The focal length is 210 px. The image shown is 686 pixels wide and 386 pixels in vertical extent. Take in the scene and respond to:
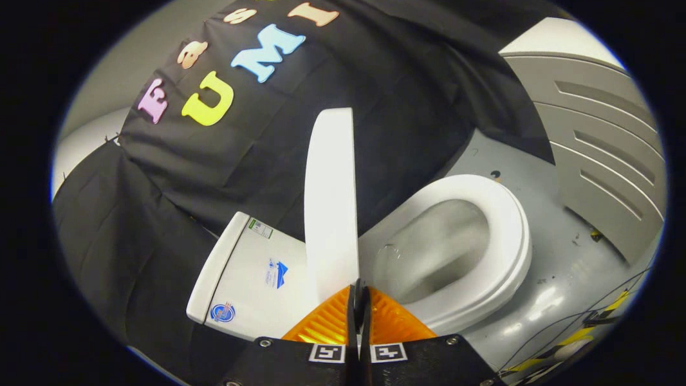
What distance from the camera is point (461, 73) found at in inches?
31.63

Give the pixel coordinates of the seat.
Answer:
(498,244)

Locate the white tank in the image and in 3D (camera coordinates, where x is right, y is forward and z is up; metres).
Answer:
(253, 276), at (-0.195, 0.390, -0.200)

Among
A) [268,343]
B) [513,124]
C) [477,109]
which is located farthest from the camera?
[477,109]

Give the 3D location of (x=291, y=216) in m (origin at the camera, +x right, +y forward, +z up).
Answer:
(-0.286, 1.142, -0.147)

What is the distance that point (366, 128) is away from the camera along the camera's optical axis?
1028mm

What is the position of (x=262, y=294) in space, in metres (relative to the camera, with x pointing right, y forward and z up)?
(-0.171, 0.366, -0.235)

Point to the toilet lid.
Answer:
(331, 199)

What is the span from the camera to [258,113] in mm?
963

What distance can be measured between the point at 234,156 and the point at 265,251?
30.66 inches

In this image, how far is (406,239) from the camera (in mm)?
443

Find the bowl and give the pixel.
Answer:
(434, 250)

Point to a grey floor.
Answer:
(556, 282)

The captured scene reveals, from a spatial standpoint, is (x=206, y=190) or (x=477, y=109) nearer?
(x=477, y=109)

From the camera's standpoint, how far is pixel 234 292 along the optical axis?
334mm

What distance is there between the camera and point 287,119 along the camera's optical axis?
3.229 ft

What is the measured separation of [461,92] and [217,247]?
132.3 centimetres

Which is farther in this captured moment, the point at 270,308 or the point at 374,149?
the point at 374,149

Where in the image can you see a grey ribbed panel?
(601, 147)

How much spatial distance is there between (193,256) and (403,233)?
1102 mm

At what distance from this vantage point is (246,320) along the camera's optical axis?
0.983ft

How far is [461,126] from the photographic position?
1.066 m

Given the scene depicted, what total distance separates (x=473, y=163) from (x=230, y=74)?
144.4 centimetres
